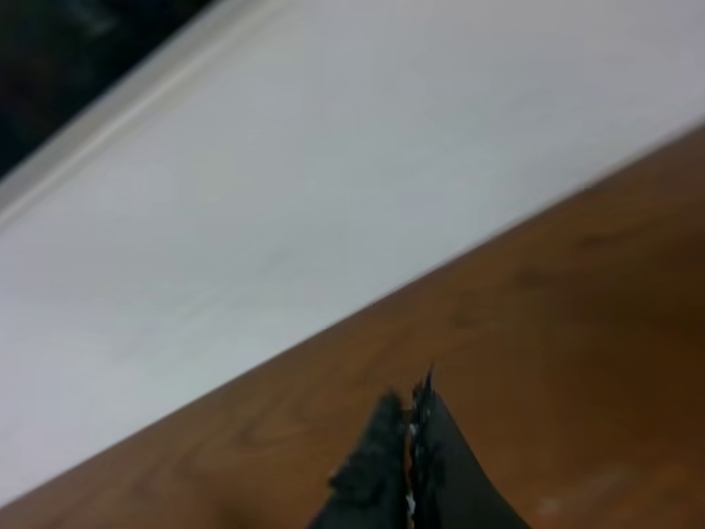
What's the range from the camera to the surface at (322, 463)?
54.7 cm
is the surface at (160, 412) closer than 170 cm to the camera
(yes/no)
yes
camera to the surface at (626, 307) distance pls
44.1 cm
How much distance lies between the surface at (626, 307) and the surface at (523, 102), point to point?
23.2 cm
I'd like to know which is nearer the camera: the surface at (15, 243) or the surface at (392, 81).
the surface at (392, 81)
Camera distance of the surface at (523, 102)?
48.0 cm
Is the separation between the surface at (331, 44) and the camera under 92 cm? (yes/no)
yes
